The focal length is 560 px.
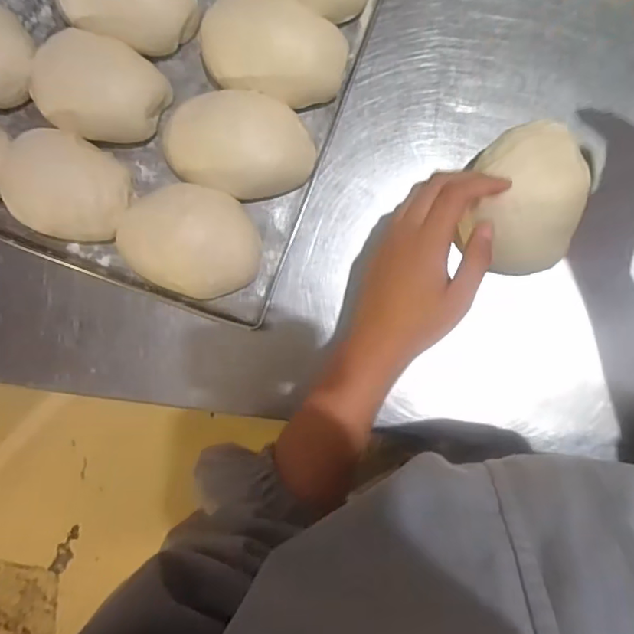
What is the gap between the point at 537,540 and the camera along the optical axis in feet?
0.761

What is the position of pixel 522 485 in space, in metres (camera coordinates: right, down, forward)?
(0.093, 0.076, 0.261)

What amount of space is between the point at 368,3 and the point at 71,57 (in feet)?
0.896

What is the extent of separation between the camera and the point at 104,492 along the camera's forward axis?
4.741 feet

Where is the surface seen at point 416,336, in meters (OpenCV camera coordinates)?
(0.066, 0.012, 0.375)

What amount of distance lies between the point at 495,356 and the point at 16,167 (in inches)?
18.03

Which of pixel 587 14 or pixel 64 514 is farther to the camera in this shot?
pixel 64 514

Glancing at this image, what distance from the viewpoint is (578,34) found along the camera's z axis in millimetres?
497

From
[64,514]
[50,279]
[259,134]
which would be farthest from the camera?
[64,514]

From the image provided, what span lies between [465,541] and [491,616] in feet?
0.111

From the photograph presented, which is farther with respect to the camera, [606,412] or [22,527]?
[22,527]

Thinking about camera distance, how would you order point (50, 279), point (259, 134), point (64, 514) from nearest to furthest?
point (259, 134) → point (50, 279) → point (64, 514)

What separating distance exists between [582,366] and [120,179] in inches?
17.22

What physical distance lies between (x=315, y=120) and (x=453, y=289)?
0.745ft

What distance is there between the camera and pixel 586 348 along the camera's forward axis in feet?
1.636

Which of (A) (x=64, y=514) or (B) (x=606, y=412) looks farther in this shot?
(A) (x=64, y=514)

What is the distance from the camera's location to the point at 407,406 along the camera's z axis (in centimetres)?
51.0

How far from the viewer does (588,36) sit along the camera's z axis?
496mm

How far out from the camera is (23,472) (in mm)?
1511

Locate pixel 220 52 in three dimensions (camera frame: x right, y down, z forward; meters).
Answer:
(-0.083, -0.230, 0.477)

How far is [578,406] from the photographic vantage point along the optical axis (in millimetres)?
499

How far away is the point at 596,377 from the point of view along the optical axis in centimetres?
49.6

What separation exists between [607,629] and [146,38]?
0.532m
